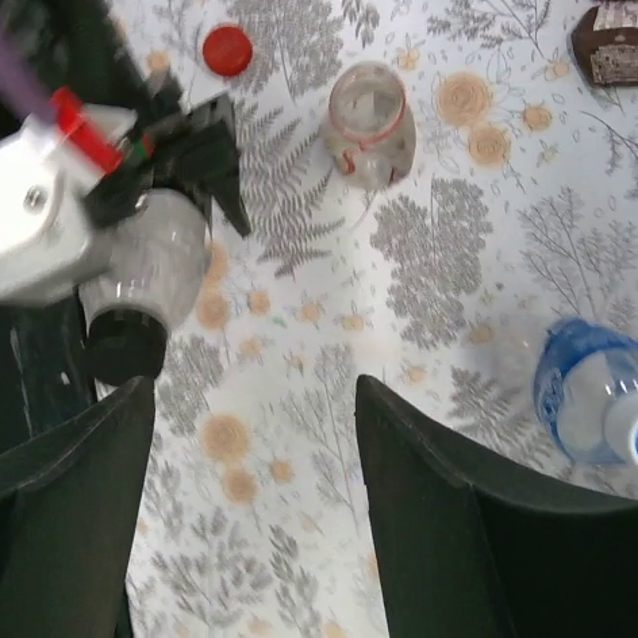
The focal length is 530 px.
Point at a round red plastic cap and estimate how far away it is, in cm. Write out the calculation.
Location: (226, 49)
Edge pixels: (227, 26), (227, 76)
Span in pixels = 76 - 26 = 50 px
Physical span ~ 4.0 cm
Distance = focal length * physical span / span in pixels = 530 * 4.0 / 50 = 42.4 cm
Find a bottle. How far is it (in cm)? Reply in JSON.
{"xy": [611, 398], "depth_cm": 22.3}
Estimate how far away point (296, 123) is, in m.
0.426
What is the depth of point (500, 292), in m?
0.400
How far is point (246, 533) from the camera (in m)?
0.442
